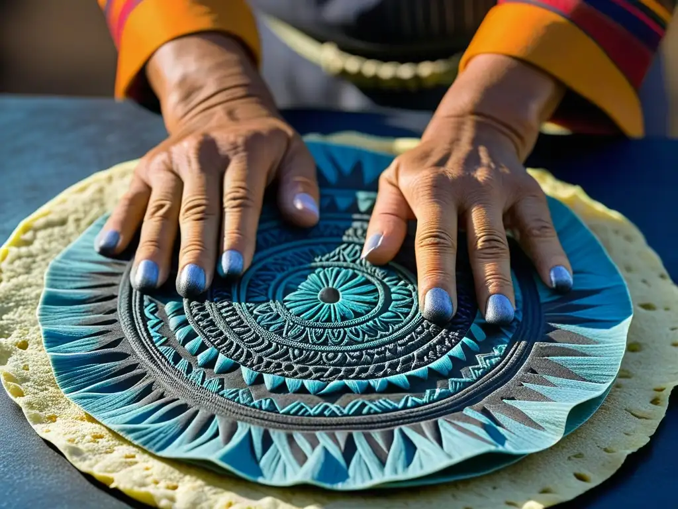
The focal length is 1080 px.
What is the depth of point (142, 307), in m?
0.693
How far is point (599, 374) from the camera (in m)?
0.657
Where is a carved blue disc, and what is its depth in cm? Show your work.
Pixel: (336, 354)
Endpoints: (48, 350), (621, 354)
Span in the image = sqrt((621 - 48)**2 + (354 - 350)**2) = 573 px
True span ~ 35.0 cm
Distance = focal length * true span / span in the image = 1080 * 35.0 / 573 = 66.0 cm
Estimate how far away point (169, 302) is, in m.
0.692
